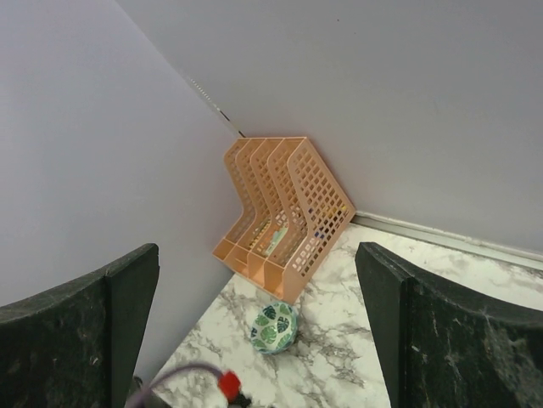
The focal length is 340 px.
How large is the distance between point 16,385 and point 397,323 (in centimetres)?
9.8

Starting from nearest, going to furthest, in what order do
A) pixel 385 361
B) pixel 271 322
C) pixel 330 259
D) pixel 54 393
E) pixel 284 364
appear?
pixel 54 393, pixel 385 361, pixel 284 364, pixel 271 322, pixel 330 259

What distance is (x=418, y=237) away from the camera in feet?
2.471

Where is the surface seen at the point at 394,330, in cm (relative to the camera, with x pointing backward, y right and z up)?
(-10.7, 3.9, -4.0)

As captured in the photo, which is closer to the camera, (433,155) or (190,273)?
(433,155)

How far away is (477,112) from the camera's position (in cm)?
45.4

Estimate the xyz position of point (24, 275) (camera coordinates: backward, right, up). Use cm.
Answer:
(-78.2, -59.0, -16.6)

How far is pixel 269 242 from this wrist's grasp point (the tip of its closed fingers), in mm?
824

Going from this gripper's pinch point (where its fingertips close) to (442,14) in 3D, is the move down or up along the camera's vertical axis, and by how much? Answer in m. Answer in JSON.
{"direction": "up", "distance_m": 0.240}

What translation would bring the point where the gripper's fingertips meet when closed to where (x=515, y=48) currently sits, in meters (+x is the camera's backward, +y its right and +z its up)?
(-0.214, 0.274, 0.191)

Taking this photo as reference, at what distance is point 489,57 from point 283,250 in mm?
632

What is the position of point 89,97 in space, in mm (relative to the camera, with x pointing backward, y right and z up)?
(-806, -447, 263)

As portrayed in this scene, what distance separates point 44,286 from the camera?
0.809 meters

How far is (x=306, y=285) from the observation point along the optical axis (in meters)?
0.852

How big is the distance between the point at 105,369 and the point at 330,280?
2.479 ft

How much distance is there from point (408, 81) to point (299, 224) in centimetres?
50.0

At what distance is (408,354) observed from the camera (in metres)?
0.096

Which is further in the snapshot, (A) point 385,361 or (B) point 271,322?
(B) point 271,322

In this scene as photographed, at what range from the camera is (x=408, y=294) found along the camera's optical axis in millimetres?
95

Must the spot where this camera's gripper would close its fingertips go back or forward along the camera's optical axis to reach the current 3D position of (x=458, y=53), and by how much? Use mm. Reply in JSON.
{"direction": "forward", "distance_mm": 258}

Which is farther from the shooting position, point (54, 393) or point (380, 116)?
point (380, 116)

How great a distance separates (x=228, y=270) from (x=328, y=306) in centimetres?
42.6

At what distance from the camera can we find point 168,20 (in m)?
0.775

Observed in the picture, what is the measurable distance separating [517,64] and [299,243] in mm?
631

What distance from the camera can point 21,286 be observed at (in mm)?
783

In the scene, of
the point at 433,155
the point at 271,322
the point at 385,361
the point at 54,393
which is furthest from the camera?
the point at 271,322

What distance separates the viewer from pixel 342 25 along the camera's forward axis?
48.3 cm
